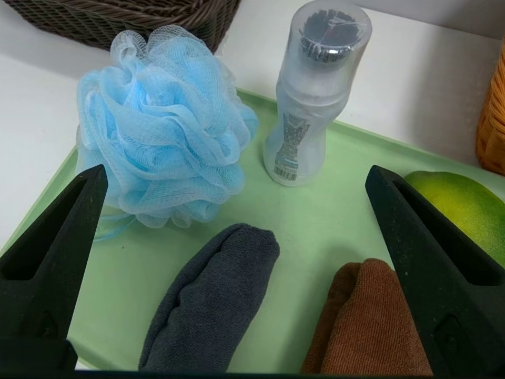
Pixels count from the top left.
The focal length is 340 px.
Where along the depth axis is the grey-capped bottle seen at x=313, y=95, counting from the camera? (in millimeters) 182
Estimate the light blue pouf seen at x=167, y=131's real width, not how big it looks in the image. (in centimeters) 12.9
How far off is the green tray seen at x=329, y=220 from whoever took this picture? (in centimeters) 28.8
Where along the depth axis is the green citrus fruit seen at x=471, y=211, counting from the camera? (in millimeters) 213
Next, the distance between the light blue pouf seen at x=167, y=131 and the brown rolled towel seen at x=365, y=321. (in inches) 6.4
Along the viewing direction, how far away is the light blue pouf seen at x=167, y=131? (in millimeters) 207
